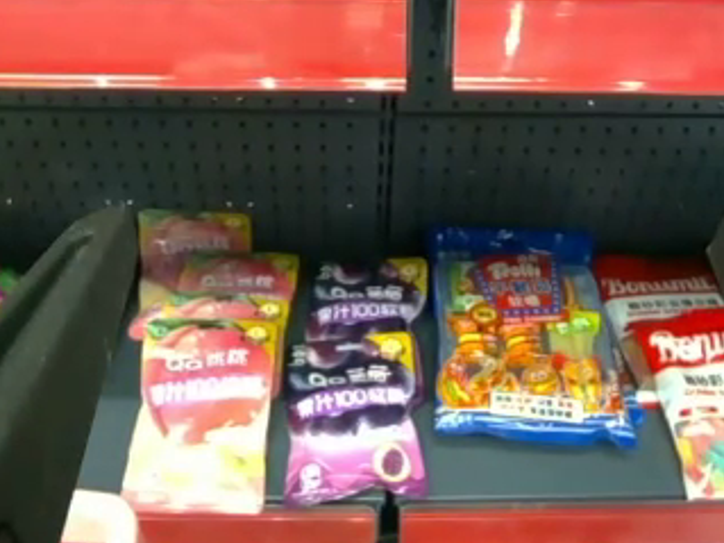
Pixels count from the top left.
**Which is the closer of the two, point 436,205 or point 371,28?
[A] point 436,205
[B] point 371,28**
[B] point 371,28

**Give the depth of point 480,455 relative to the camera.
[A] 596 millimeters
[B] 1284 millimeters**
[A] 596 millimeters

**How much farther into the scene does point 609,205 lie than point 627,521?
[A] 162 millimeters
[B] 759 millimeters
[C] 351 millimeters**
[A] 162 millimeters

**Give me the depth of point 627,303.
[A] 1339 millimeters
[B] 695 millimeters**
[B] 695 millimeters

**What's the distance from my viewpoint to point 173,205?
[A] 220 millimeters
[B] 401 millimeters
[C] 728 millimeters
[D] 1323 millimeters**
[C] 728 millimeters

